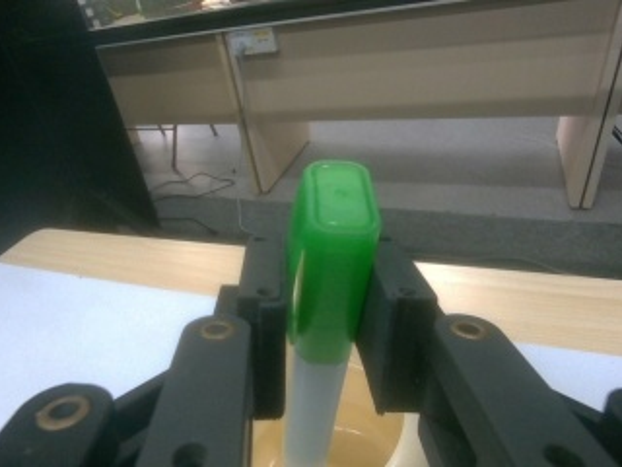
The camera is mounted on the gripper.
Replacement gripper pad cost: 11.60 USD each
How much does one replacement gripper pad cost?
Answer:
11.60 USD
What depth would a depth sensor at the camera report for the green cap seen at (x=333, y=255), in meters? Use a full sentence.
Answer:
The image puts the green cap seen at (x=333, y=255) at a depth of 0.08 meters.
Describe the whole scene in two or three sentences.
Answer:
Black gripper fingers hold an item with a green top and a white lower part over a light wood surface partly covered in white sheets. A tan round container is below it. Behind are beige desk panels, a grey floor with loose cables, and a dark panel on the left.
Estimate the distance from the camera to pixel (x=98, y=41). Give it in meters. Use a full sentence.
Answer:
From the lens, pixel (x=98, y=41) is about 1.26 meters away.
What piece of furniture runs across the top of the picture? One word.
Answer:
Desk
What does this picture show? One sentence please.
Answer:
A black gripper is holding an upright object with a green cap and white barrel above a tan, round container.
